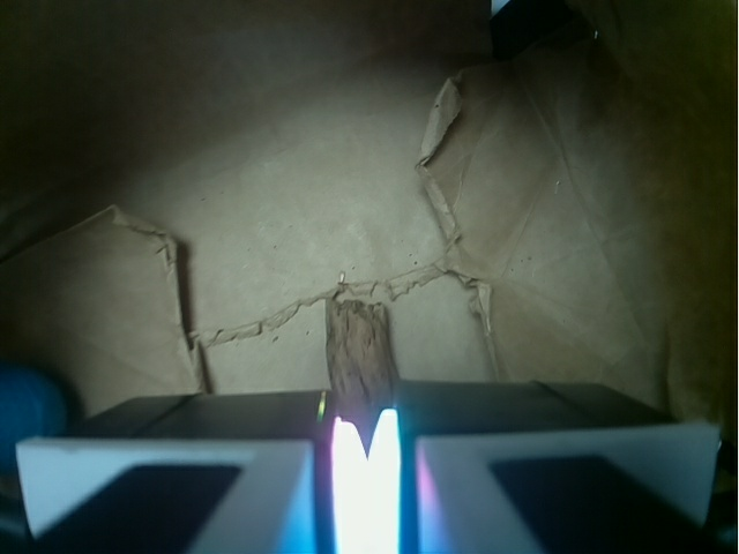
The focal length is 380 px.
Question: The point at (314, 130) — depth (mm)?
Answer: 146 millimetres

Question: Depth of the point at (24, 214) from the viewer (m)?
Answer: 0.146 metres

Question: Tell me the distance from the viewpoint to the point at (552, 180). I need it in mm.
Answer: 136 millimetres

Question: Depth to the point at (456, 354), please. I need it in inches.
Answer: 5.4 inches

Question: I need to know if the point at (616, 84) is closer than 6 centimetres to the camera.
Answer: no

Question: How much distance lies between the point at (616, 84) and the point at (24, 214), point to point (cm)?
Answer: 22.7 centimetres

